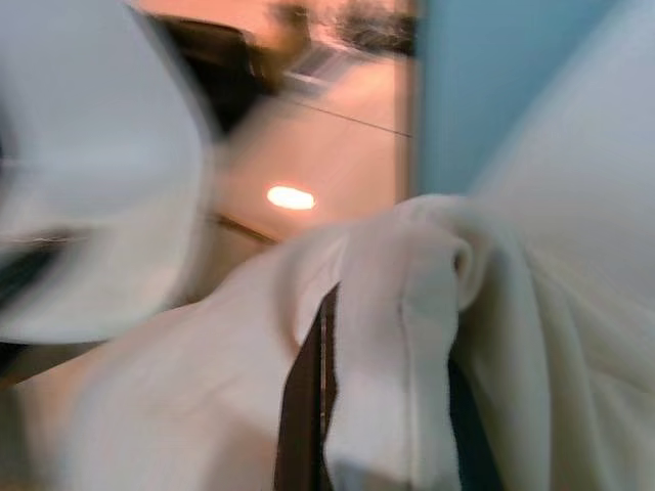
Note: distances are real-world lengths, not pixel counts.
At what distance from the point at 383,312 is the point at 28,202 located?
36.97 inches

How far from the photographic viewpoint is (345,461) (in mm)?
61

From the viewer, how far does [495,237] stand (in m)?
0.080

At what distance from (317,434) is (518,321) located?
0.135 feet

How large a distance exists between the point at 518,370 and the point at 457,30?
367 millimetres

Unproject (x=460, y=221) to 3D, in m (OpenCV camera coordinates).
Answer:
(0.026, -0.004, 0.080)

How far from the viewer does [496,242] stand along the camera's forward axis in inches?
3.15

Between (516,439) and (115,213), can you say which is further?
(115,213)

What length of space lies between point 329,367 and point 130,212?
0.785 metres

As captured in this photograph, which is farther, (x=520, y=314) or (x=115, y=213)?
(x=115, y=213)

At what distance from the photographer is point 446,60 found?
0.394 m

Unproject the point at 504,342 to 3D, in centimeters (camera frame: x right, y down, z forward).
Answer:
(3.2, 1.8, 7.5)

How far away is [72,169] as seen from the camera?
802 millimetres

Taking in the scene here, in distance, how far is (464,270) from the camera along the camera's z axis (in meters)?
0.075

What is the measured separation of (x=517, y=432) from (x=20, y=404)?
96.7cm

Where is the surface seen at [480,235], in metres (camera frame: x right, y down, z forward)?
(0.029, -0.001, 0.079)

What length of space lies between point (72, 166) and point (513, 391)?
0.913 meters

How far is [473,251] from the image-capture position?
0.253 feet

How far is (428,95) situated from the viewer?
437mm

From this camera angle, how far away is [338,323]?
71mm
